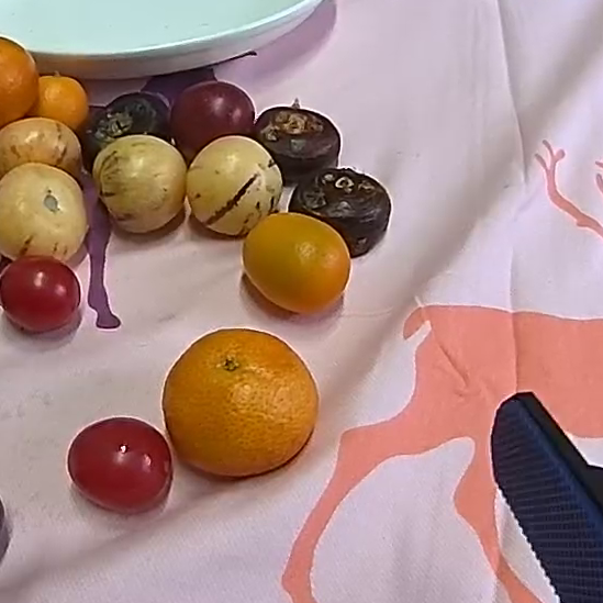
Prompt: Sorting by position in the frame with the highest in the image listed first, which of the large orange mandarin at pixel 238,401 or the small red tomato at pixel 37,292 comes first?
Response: the small red tomato

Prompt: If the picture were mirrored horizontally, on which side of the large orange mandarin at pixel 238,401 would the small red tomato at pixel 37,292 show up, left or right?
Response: right

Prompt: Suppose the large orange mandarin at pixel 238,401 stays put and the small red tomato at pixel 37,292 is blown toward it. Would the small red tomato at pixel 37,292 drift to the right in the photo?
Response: yes

